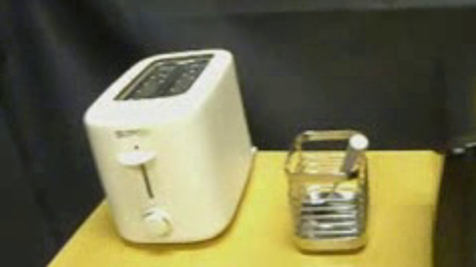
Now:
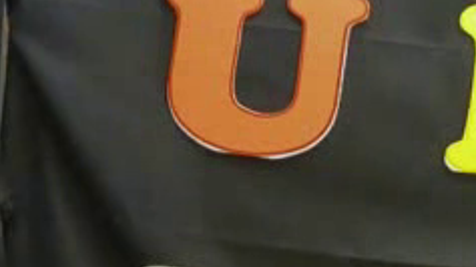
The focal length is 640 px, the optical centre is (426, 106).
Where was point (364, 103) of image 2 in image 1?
out of view
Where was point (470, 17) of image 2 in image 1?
out of view
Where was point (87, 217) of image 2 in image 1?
[74, 22]
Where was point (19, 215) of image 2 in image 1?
[4, 46]
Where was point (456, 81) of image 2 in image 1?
out of view
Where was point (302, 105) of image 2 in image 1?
out of view
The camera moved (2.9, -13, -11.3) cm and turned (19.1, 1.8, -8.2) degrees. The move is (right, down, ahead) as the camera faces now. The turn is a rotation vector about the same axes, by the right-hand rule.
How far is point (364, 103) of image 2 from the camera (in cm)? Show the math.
Match in image 1: out of view, so can't triangulate
Depth ≈ 99.3 cm
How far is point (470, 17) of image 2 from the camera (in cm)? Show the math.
Match in image 1: out of view, so can't triangulate
Depth ≈ 101.1 cm
